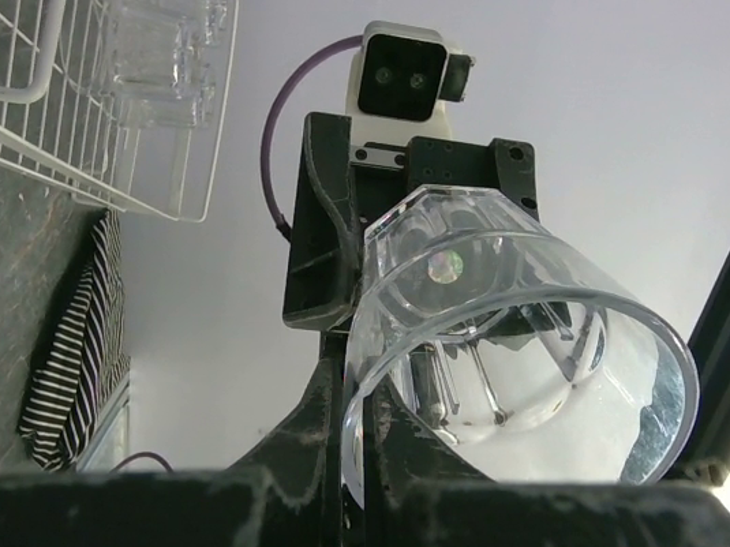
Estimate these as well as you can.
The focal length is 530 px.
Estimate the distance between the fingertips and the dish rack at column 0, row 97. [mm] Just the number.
164
